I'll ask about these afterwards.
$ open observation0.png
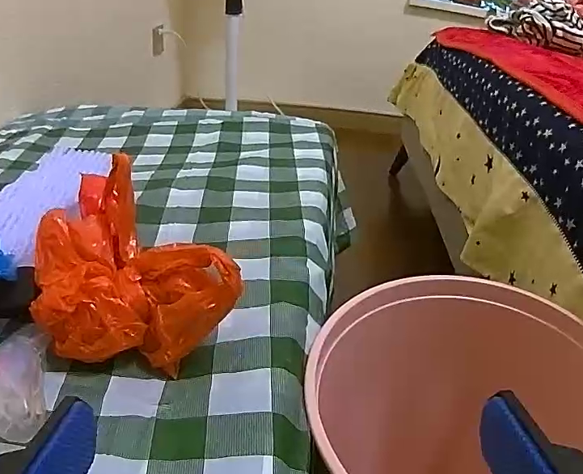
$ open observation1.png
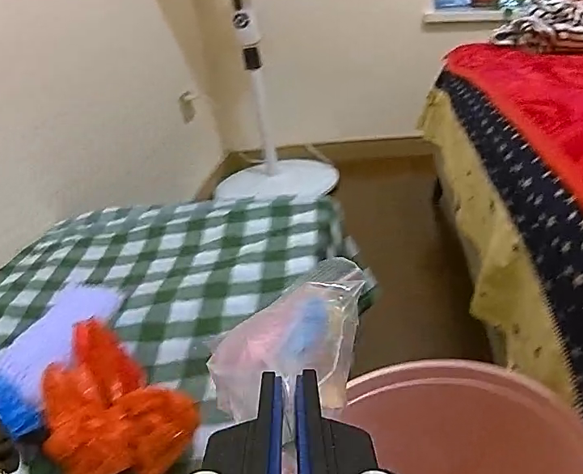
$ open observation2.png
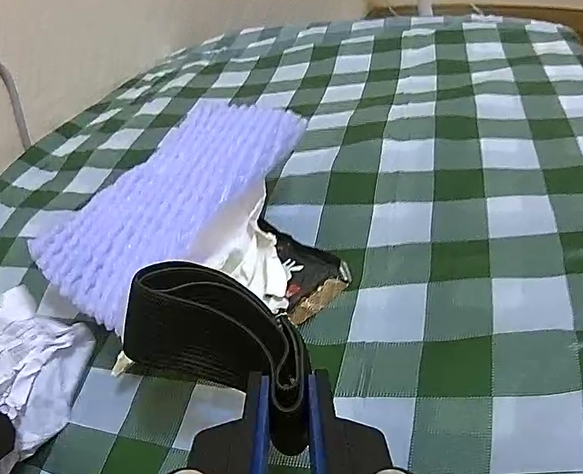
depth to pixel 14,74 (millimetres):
405
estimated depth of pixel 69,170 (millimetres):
386
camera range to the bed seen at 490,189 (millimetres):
245
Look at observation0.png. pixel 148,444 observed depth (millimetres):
222
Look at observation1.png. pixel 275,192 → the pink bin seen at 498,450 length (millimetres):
1174
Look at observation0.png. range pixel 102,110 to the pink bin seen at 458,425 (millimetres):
618
